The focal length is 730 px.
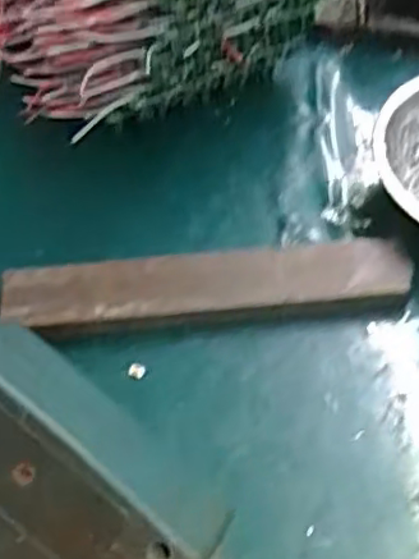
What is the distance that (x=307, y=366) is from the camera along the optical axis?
13.92 inches

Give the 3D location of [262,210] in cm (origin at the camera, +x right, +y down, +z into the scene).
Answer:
(3.0, -3.8, 40.8)

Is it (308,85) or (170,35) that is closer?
(170,35)

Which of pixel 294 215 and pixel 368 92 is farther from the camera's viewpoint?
pixel 368 92

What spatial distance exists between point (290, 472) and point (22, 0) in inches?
11.42

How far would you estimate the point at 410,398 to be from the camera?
1.106 feet

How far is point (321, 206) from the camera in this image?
0.408 m

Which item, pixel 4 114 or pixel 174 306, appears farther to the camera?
pixel 4 114

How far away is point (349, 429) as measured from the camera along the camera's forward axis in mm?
331

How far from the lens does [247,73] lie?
447 millimetres

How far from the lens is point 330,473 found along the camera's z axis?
321mm

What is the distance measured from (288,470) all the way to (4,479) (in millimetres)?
176

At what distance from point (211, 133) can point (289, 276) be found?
0.403 ft

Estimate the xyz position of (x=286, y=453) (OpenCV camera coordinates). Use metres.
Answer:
(0.035, 0.079, 0.328)

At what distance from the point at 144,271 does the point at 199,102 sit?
0.135m

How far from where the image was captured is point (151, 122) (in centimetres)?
44.7

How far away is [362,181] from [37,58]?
0.644ft

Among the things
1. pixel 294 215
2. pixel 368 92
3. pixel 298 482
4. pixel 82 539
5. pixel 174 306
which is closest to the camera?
pixel 82 539

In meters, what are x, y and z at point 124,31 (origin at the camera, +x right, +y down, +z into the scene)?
(-0.042, -0.126, 0.386)

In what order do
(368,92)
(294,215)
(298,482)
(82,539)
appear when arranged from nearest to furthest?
1. (82,539)
2. (298,482)
3. (294,215)
4. (368,92)

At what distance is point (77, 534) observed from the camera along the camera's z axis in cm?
16.9

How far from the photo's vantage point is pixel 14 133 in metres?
0.451

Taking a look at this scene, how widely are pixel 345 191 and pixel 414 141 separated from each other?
48mm
